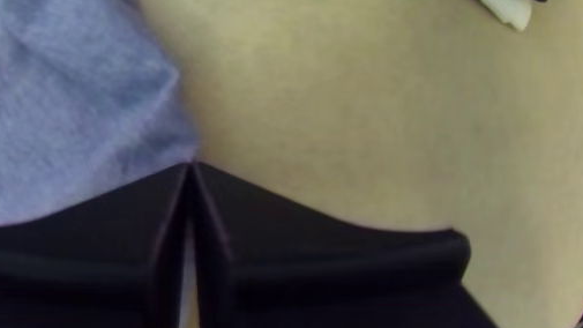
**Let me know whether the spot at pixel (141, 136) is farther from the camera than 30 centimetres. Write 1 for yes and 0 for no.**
0

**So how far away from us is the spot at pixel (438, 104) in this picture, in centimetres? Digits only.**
16.6

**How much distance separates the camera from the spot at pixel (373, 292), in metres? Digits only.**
0.046

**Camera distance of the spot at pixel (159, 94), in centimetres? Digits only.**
11.7

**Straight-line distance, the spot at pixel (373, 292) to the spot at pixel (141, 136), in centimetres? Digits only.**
9.5

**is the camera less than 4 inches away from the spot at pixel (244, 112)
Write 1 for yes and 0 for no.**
0

